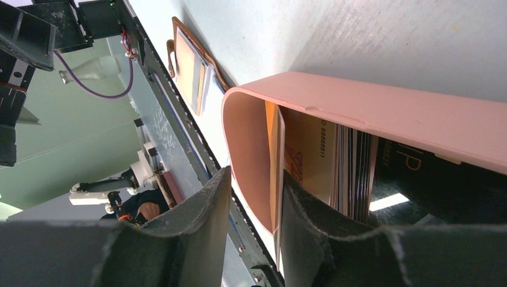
Input: the card holder at (176, 23) less than 40 centimeters from the end effector fingertips
Reply YES or NO.
Output: YES.
